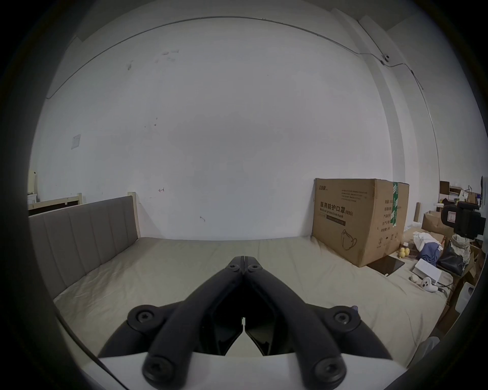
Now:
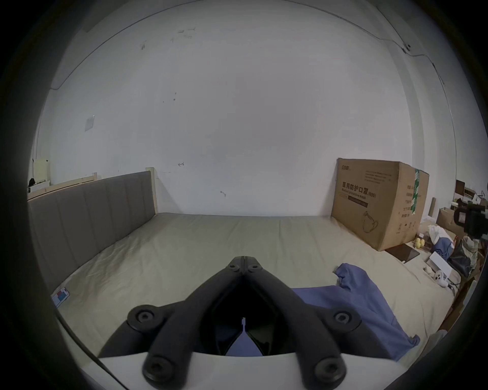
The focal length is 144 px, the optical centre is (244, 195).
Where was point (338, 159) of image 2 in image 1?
[315, 179]
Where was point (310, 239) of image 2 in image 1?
[288, 261]
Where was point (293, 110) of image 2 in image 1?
[269, 134]
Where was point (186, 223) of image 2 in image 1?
[168, 248]
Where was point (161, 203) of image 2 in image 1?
[143, 228]
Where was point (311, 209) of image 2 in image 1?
[291, 230]
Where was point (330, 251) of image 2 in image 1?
[308, 272]
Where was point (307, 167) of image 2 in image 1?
[284, 189]
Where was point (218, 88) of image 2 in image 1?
[197, 115]
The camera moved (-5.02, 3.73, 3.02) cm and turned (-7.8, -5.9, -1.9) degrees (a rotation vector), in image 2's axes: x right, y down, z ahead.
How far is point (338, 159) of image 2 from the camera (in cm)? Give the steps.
In image 1: (315, 179)
Lens distortion: too large to triangulate
Depth ≈ 100.6 cm
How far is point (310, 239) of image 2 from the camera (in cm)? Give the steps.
In image 1: (288, 261)
Lens distortion: too large to triangulate
Depth ≈ 72.9 cm
